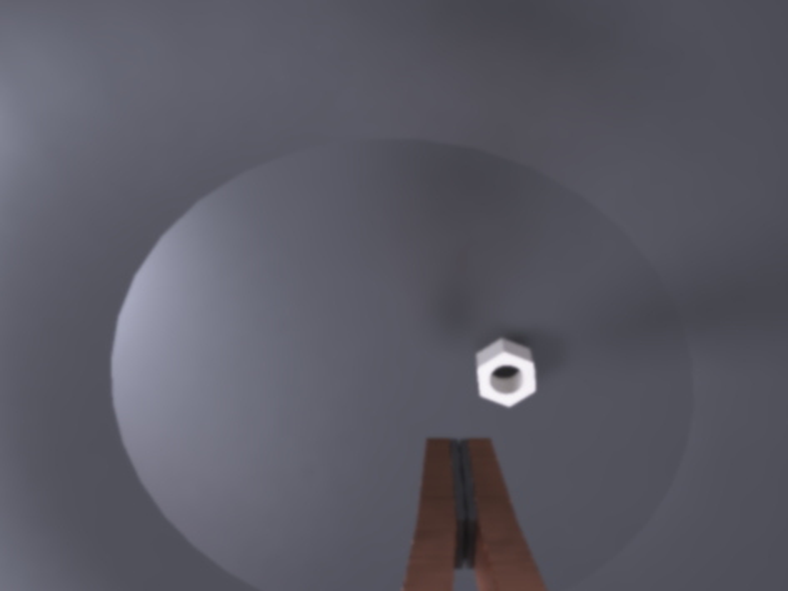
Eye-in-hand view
Q1. How big is the gap between the gripper tips and the plate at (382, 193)?
a: 9.9 cm b: 5.9 cm c: 16.6 cm d: 28.0 cm
A1. b

Q2. What's the left-right separation from the fingertips to the nut, in centimeters?
A2. Right by 1.4 cm

Q3. The nut: how far above or below the gripper axis, as the wrist camera sees it, in centimeters?
A3. Up by 0.1 cm

Q4. am i left of the surface at (277, 287)
a: Yes b: No
A4. b

Q5. Can you confirm the jaws are lined up with the surface at (533, 292) to within 2 cm?
a: Yes b: No
A5. b

Q6. Looking down the gripper's axis, how far ahead of the tips is the nut?
a: 5.5 cm b: 1.3 cm c: 2.6 cm
A6. c

